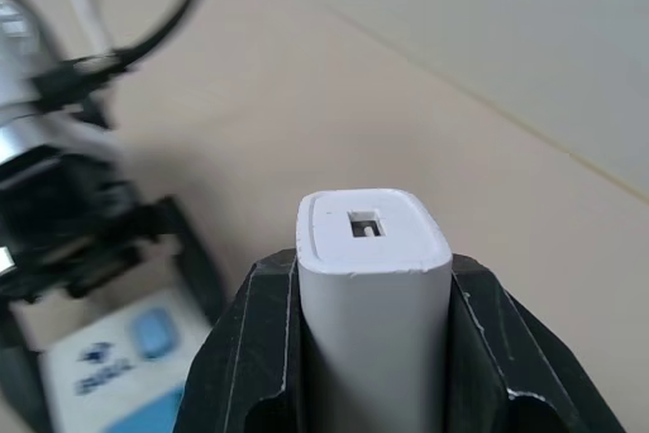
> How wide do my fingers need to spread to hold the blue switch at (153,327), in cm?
Approximately 1.5 centimeters
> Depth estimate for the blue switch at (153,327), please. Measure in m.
Approximately 0.186 meters
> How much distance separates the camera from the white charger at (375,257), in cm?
Approximately 6.9 centimeters
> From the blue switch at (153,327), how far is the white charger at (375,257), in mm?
Approximately 141 millimeters
